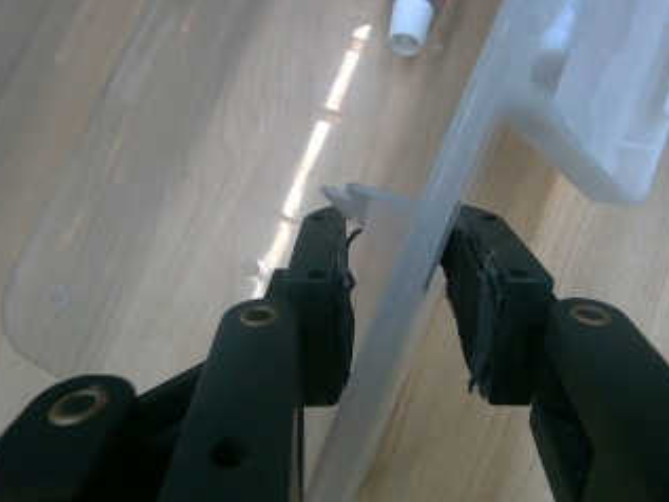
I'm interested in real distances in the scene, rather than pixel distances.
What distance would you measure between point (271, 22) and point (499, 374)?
0.183 metres

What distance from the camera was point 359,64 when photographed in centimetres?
18.7

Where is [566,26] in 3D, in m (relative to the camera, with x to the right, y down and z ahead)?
(0.037, -0.036, 0.070)

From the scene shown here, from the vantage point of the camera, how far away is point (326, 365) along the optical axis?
8.0cm

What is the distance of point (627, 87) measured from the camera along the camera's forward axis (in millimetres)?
103

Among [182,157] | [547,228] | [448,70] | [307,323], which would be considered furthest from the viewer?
[182,157]

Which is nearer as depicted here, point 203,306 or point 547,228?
point 547,228

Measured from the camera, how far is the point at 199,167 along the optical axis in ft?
0.644

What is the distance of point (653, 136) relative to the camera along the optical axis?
0.104m

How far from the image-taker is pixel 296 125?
189 millimetres

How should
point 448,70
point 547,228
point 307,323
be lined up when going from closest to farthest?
point 307,323 < point 547,228 < point 448,70

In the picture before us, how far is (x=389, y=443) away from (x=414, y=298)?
9.7cm

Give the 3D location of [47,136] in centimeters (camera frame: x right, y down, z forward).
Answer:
(-13.2, -5.3, 22.0)

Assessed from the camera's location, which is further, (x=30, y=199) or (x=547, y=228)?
(x=30, y=199)

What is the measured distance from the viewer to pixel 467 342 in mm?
88

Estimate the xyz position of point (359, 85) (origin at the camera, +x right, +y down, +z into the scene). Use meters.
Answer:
(0.011, -0.067, 0.185)

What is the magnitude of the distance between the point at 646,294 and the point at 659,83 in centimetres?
7.1

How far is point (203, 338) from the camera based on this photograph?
0.181 m

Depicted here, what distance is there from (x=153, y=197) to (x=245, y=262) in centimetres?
5.3

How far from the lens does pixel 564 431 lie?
0.218 feet

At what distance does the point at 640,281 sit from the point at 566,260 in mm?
24

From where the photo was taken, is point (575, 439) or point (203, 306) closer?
point (575, 439)
